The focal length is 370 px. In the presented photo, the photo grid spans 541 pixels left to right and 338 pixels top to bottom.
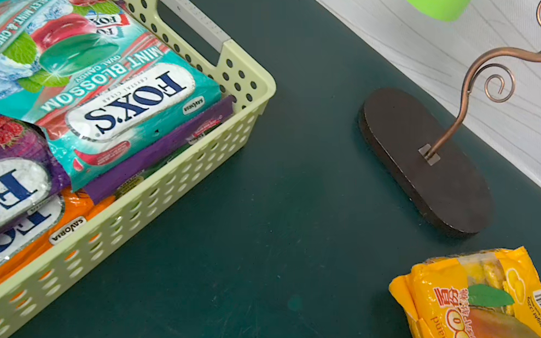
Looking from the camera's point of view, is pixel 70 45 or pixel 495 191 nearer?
pixel 70 45

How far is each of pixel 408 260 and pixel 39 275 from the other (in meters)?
0.321

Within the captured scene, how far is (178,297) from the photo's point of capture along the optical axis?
0.318 meters

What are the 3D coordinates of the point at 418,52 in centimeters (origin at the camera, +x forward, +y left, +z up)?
(53.8, -23.3, 17.1)

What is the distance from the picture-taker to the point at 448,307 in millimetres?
312

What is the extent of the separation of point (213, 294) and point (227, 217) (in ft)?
0.220

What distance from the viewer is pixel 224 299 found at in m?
0.325

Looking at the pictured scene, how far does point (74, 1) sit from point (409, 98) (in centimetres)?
39.8

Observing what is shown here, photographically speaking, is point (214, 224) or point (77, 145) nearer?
point (77, 145)

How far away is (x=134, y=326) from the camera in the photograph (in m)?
0.302

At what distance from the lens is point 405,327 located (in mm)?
349

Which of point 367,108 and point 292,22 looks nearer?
point 367,108

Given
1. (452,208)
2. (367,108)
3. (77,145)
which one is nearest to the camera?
(77,145)

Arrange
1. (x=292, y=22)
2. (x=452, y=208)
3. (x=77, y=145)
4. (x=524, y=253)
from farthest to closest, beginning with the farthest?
1. (x=292, y=22)
2. (x=452, y=208)
3. (x=524, y=253)
4. (x=77, y=145)

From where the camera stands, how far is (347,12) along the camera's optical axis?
0.577 meters

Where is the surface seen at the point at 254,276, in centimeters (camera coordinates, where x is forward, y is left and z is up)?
(34.1, 1.0, -8.9)

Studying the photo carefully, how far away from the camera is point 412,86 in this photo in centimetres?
56.3

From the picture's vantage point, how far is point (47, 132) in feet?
0.928

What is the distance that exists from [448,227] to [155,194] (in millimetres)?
317

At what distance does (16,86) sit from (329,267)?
27.9 cm

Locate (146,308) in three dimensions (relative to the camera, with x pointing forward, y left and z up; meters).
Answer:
(0.309, 0.089, -0.099)

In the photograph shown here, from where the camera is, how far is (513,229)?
462 millimetres

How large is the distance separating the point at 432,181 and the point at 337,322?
0.208 metres
